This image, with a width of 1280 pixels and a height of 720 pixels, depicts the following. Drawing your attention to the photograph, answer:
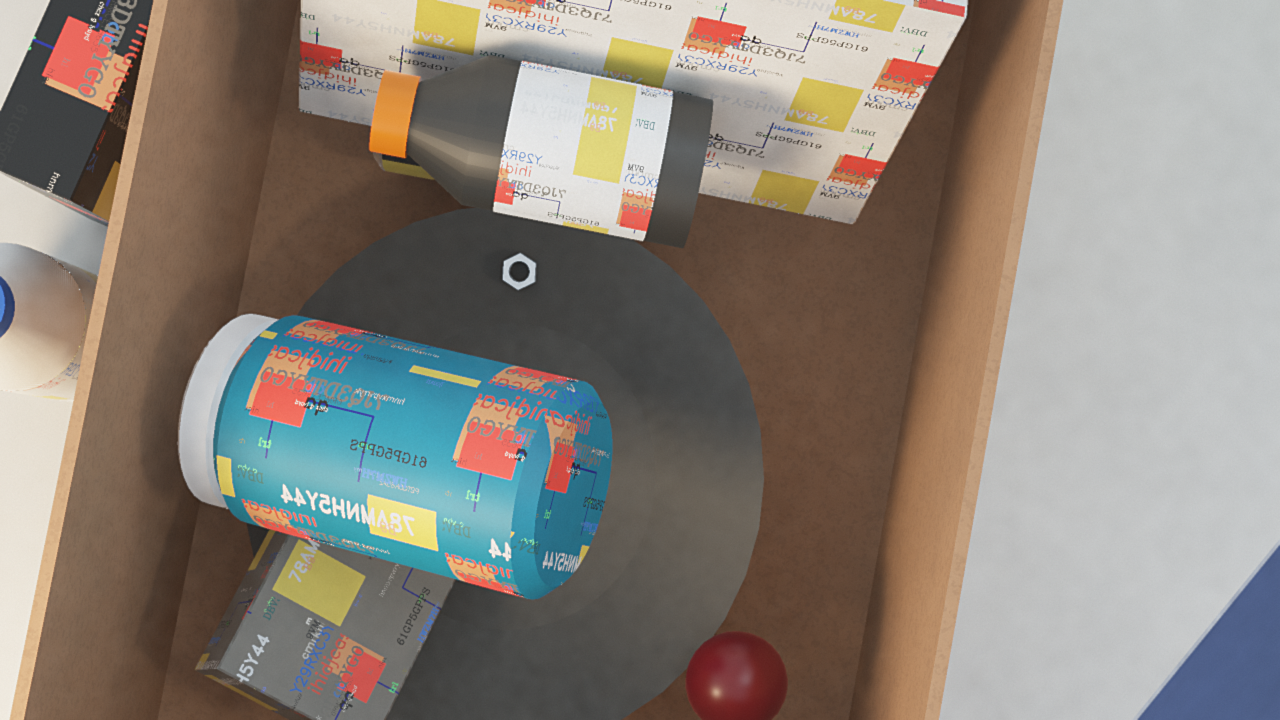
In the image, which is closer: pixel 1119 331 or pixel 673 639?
pixel 673 639

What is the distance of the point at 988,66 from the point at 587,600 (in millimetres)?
267

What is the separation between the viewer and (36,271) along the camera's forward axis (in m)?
0.819

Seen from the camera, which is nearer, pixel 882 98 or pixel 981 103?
pixel 882 98

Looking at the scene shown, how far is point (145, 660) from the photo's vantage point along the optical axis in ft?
2.880

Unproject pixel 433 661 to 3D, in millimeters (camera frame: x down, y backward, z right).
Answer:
(123, -883, -84)

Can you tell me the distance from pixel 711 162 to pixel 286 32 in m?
0.212

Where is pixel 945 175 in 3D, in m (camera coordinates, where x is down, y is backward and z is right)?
(-0.080, -0.934, 0.132)

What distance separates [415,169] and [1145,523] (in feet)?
1.140

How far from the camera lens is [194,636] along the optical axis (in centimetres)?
92.6

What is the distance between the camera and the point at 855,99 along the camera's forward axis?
2.568 feet

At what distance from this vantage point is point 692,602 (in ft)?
2.803

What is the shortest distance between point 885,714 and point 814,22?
259 mm

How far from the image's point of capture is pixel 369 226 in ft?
3.075

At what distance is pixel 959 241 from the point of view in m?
0.845

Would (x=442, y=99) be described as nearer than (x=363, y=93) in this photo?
Yes

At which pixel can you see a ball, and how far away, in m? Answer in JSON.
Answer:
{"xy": [736, 678], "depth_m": 0.819}

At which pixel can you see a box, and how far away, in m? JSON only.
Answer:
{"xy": [323, 630], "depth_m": 0.827}

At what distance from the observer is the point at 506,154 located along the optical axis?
0.761 meters
